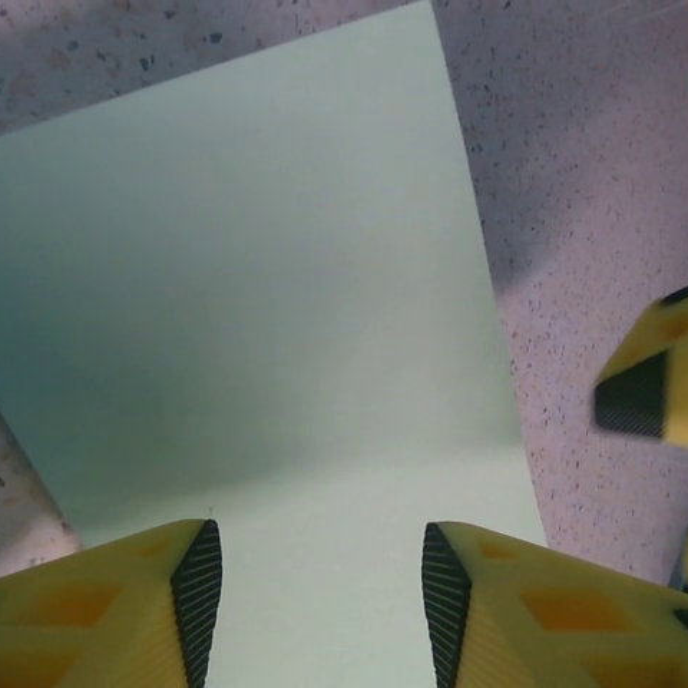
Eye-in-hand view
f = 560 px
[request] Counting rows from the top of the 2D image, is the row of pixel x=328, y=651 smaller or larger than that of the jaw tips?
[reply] larger
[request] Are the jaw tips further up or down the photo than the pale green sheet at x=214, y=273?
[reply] down
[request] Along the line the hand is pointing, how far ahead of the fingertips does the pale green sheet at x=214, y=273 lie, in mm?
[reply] about 28mm
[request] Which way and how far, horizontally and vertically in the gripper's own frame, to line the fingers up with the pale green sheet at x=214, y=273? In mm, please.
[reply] 20mm left, 38mm up
